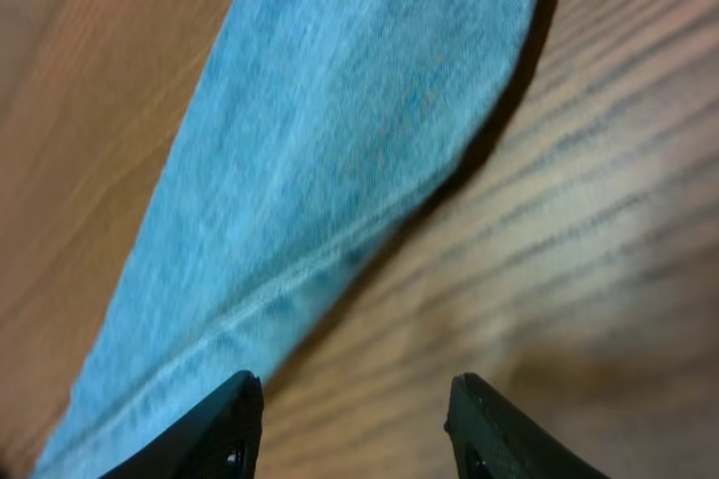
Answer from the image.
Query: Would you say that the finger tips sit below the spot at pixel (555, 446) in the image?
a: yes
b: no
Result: b
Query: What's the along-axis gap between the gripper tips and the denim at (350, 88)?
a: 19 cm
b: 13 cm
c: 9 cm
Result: c
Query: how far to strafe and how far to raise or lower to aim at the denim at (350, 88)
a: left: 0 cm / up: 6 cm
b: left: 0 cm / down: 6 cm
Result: a
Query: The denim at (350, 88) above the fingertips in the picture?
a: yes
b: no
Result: a
